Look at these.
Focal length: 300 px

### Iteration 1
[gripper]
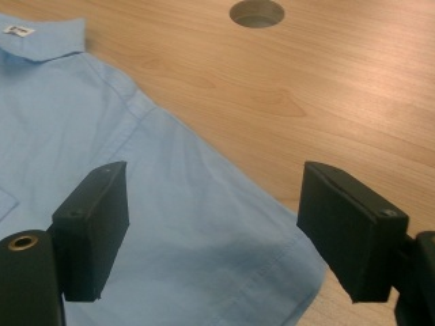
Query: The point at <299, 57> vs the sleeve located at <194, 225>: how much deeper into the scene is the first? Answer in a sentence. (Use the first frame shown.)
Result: The point at <299, 57> is farther by 8.0 cm.

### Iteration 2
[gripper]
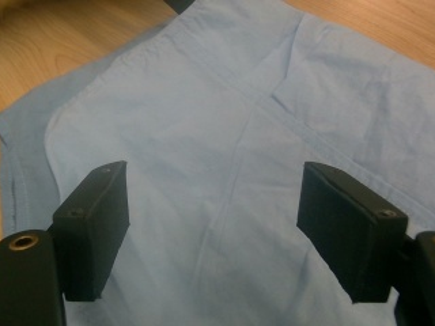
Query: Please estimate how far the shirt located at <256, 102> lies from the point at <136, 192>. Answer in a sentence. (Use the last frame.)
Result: That's roughly 7.8 cm.
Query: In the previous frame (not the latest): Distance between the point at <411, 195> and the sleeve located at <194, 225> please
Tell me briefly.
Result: About 12.0 cm apart.
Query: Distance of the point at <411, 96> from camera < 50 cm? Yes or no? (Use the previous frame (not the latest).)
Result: yes
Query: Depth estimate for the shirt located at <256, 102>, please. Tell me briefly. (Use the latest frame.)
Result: 15.9 cm from the camera.
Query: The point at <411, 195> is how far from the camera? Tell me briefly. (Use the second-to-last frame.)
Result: Looks like 17.2 cm.
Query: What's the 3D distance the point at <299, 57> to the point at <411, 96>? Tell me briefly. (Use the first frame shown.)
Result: approx 8.2 cm
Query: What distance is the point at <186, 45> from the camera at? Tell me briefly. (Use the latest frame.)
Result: Around 17.3 cm.
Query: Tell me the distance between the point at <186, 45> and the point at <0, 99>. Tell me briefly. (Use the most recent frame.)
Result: Around 12.8 cm.
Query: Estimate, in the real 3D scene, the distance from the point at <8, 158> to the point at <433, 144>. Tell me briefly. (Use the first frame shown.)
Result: Roughly 26.7 cm.
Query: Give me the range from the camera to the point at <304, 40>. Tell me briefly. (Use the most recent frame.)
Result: 17.5 cm from the camera.
